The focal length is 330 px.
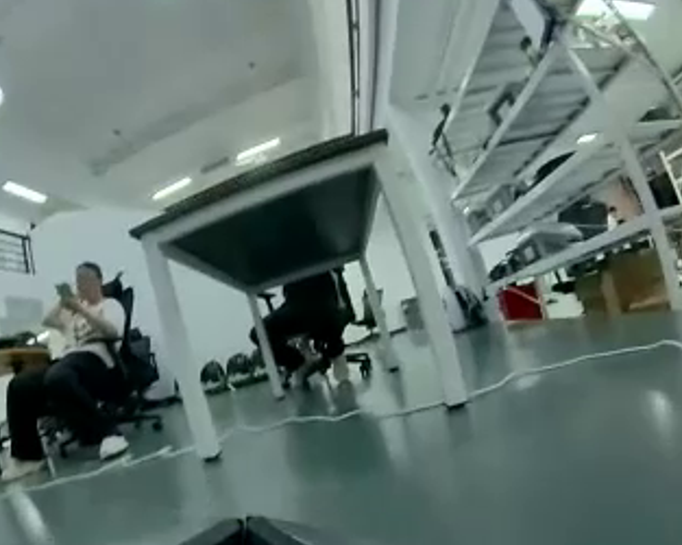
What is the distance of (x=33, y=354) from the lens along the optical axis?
1.458m

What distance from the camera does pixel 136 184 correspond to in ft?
24.706

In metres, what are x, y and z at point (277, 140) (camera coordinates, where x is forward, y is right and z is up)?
(8.423, -1.477, 3.402)

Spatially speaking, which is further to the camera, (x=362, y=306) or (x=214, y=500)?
(x=362, y=306)

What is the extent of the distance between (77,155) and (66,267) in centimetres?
352.8

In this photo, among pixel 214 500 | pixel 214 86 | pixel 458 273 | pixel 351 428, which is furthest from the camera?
pixel 214 86

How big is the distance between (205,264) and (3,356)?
4.630ft

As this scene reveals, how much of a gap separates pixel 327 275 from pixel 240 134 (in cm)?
694.2

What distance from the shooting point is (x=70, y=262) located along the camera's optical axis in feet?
12.633

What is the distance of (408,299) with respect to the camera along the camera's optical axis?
626.3 cm

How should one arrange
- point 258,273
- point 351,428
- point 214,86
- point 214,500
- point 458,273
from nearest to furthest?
1. point 214,500
2. point 351,428
3. point 258,273
4. point 458,273
5. point 214,86

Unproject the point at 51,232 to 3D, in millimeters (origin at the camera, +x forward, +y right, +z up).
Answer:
(3992, -4393, 916)

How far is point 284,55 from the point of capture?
6.151m

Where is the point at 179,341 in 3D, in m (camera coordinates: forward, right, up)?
(0.844, -0.454, -0.183)

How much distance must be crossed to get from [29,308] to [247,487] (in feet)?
18.726

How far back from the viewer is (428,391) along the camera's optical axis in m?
1.086

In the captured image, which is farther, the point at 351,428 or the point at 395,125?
the point at 395,125

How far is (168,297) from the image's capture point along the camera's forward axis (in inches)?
34.40

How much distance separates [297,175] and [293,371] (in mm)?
1528

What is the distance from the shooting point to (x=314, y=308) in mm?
1881

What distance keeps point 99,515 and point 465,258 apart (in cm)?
302.1

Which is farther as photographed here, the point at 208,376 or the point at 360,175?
the point at 208,376

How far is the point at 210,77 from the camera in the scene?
5897mm
